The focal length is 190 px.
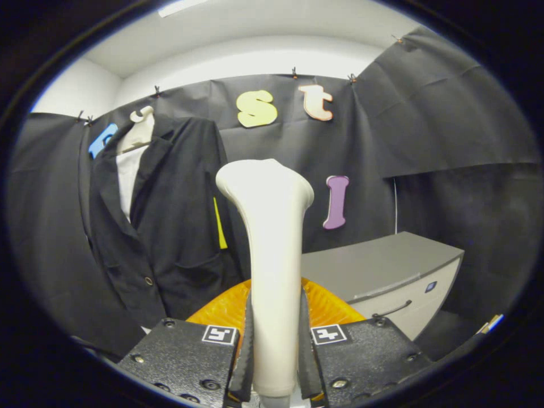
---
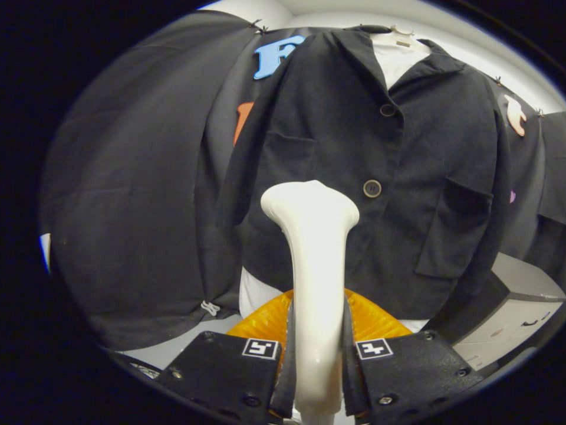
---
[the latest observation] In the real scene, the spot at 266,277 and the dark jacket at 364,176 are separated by 22 cm, point to point.
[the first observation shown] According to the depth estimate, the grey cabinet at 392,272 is 36 cm from the camera.
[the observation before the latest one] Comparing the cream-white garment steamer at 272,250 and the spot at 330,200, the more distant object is the spot at 330,200.
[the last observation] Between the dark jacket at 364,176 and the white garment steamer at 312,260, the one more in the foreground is the white garment steamer.
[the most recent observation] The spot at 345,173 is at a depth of 23 cm.
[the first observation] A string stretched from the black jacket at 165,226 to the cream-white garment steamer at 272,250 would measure 31 cm.
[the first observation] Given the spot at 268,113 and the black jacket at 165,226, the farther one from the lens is the spot at 268,113.
